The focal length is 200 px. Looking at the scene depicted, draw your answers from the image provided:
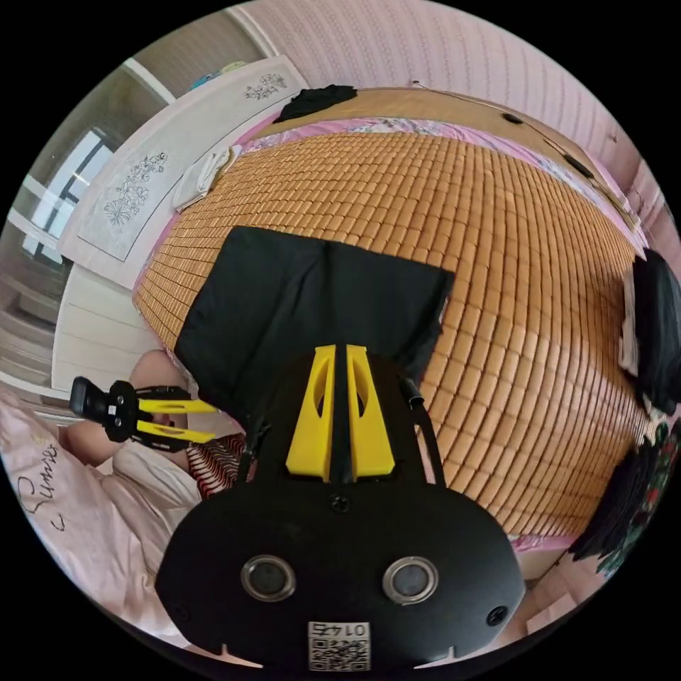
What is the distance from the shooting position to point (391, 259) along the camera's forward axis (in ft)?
0.858

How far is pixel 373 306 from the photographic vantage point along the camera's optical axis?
0.258 m

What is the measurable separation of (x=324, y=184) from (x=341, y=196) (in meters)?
0.080

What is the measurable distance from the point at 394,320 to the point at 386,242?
0.501 feet

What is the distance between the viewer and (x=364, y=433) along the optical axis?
0.069 metres

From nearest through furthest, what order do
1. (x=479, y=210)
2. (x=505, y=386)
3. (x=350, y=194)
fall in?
(x=505, y=386) → (x=479, y=210) → (x=350, y=194)

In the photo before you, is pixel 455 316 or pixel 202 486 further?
pixel 202 486

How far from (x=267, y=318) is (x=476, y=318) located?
0.314m

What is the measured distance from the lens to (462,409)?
21.5 centimetres

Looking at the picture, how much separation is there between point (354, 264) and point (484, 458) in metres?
0.322

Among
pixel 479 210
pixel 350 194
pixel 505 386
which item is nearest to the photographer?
pixel 505 386

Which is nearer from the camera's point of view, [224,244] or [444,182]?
[444,182]

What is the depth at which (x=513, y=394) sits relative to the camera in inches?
7.81

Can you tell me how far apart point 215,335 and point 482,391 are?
1.479 feet

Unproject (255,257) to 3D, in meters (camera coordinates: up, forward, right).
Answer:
(0.178, 0.344, -0.170)

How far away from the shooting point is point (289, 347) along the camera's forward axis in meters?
0.289

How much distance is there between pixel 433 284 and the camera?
24.2 cm

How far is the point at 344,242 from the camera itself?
0.317 m

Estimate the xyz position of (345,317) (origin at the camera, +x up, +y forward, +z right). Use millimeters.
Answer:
(42, 267, 4)

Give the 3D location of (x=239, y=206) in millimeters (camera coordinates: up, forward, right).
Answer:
(416, 446, -302)

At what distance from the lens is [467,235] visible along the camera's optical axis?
0.862ft

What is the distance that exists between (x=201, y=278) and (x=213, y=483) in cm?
47.7

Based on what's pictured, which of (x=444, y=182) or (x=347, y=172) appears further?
(x=347, y=172)
